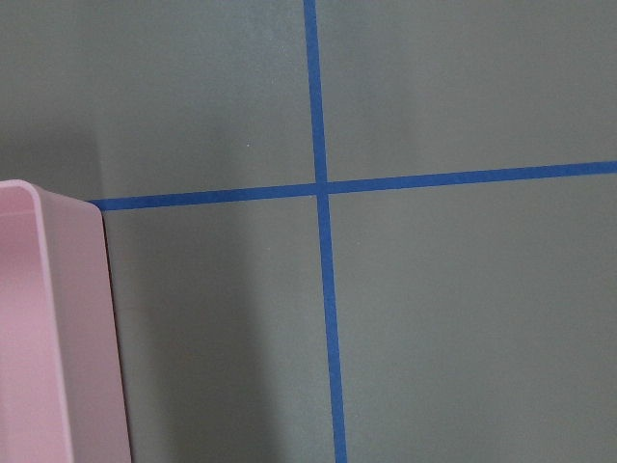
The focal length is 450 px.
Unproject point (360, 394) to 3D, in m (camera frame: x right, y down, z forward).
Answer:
(0.043, 0.142, 0.385)

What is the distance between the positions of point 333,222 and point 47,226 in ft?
0.692

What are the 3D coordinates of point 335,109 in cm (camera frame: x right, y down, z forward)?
(2.2, -10.3, 37.9)

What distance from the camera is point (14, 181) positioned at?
0.909 feet

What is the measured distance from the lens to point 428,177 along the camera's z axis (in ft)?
1.248

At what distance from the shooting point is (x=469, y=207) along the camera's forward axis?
38.1 centimetres

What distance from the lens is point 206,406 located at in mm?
385

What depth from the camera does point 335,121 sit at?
37.9 cm

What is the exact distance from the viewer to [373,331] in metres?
0.383

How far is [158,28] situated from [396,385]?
0.367 m

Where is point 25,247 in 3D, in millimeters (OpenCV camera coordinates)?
(-242, 15, 379)

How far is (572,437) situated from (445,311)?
0.513 feet

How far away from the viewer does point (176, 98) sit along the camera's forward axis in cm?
37.9

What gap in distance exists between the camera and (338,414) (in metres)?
0.385

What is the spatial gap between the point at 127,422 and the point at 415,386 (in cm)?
25.0

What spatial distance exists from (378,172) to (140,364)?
0.862 feet

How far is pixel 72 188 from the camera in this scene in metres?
0.381

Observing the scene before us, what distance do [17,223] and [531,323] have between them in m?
0.448
